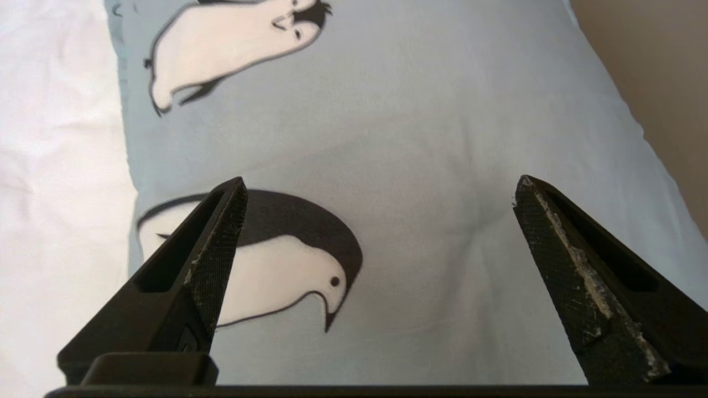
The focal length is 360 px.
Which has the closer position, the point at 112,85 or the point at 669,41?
the point at 669,41

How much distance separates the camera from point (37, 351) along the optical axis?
0.944 feet

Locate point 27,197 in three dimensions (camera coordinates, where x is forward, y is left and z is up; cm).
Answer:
(34.3, 31.3, 0.2)

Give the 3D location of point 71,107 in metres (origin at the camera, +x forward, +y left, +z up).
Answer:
(0.380, 0.301, 0.097)

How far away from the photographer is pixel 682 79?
28.5 cm

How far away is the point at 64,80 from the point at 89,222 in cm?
18.3

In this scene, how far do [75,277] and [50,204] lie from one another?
0.275 ft

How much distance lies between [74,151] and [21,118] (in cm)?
8.4

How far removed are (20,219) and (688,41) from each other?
1.942 ft

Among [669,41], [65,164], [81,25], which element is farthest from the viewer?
[81,25]

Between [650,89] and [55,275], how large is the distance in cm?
54.6

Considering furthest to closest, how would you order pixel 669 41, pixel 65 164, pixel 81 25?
pixel 81 25 → pixel 65 164 → pixel 669 41

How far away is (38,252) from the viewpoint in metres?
0.320

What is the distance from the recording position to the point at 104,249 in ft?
1.038

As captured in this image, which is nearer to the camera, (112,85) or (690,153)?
(690,153)

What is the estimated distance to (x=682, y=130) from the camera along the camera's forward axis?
0.956ft

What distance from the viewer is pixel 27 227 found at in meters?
0.330

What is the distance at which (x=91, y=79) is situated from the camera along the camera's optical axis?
39.2 centimetres

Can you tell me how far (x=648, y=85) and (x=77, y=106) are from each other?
55.9 centimetres

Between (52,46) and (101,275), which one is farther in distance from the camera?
(52,46)

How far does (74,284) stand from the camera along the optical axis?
0.306 m

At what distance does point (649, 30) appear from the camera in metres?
0.301

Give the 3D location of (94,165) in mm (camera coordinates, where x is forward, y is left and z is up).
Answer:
(351, 254, 33)
